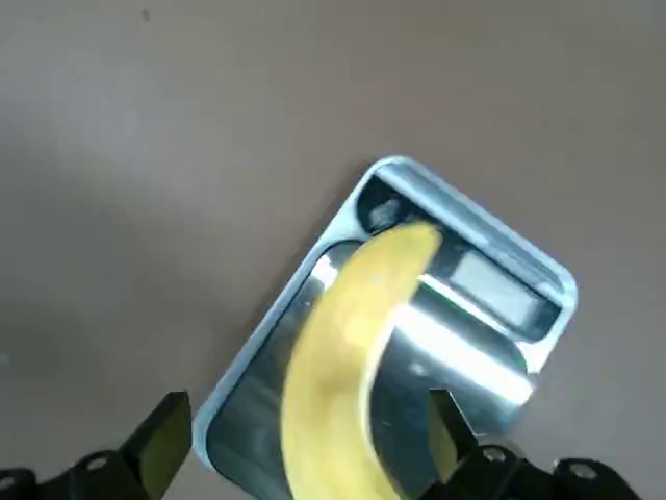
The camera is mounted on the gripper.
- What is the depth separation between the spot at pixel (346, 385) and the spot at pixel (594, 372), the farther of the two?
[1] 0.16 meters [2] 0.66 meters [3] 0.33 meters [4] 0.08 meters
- [4]
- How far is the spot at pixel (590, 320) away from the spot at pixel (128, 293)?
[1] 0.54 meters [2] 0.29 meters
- [2]
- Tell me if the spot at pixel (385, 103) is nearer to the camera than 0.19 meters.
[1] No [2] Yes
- [1]
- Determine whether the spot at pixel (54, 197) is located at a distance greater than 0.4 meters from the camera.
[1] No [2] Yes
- [1]
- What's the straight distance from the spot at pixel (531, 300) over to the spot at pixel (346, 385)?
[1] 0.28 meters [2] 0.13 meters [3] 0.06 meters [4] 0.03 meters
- [2]
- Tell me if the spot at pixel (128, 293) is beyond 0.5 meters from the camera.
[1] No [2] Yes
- [1]
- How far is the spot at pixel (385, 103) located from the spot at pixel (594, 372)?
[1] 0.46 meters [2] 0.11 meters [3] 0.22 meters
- [3]
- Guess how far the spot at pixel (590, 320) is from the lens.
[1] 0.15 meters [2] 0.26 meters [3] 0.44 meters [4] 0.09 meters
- [2]
